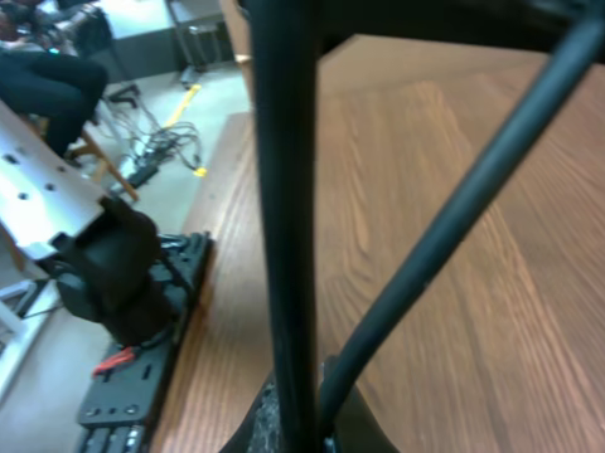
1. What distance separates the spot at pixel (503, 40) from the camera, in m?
0.052 m.
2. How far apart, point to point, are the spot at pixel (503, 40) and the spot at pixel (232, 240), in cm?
51.1 cm.
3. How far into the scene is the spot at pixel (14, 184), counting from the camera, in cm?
29.3 cm.
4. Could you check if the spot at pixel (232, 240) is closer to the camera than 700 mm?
Yes.
